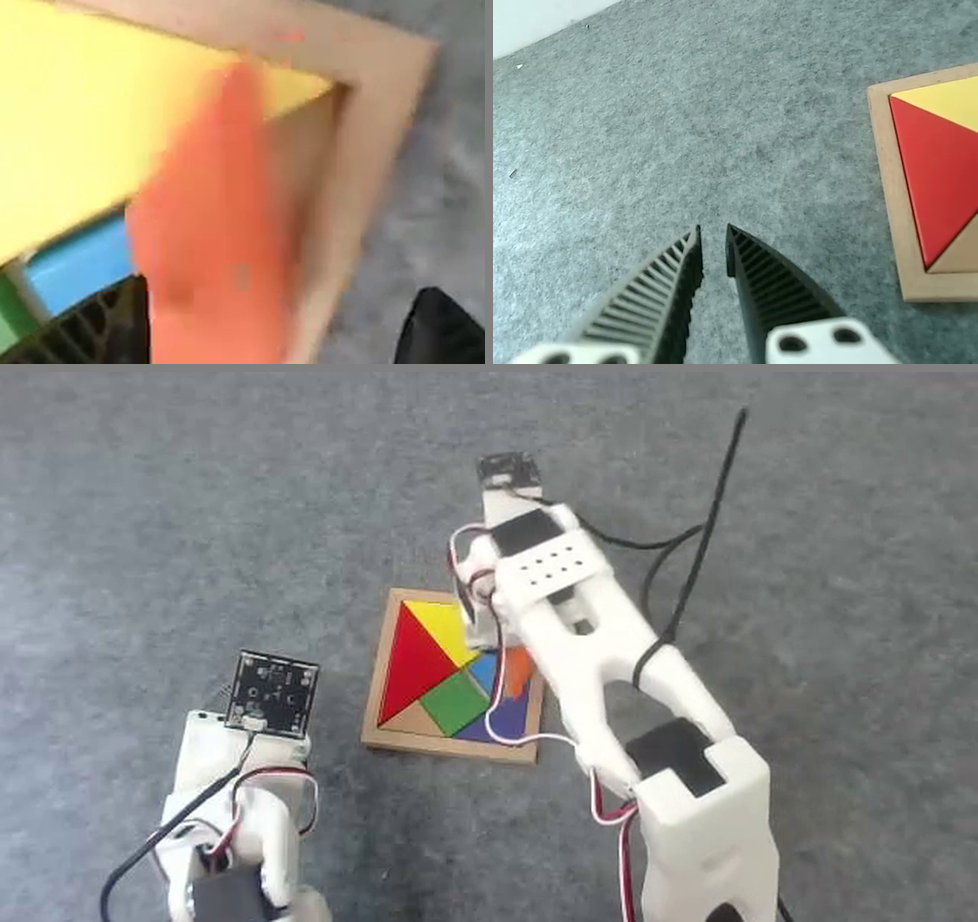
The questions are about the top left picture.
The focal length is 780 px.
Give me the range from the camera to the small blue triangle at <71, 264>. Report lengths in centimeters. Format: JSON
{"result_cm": 13.5}

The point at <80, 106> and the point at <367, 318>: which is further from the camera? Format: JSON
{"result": "point at <367, 318>"}

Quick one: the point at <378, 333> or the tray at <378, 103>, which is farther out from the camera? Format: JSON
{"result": "point at <378, 333>"}

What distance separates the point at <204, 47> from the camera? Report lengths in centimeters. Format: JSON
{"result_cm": 12.4}

